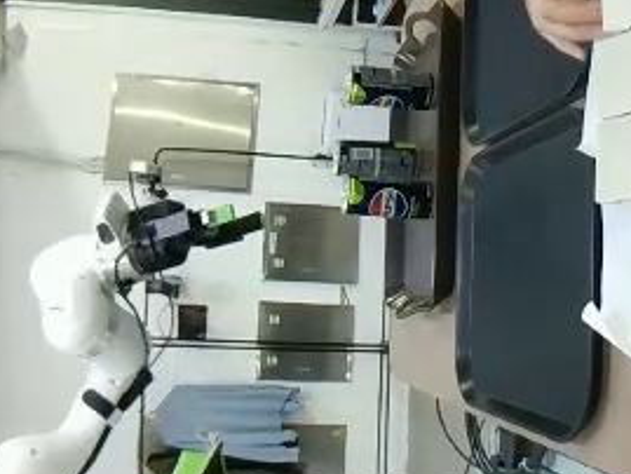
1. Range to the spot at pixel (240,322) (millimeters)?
Around 3721 millimeters.
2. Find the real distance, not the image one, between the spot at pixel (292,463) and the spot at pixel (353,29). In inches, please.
82.5 inches or so.
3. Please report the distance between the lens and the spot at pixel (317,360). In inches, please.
The depth is 146.8 inches.
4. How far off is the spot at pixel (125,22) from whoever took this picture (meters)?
Roughly 4.035 meters.
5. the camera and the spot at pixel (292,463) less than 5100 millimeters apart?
Yes
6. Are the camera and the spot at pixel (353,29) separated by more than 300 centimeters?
Yes
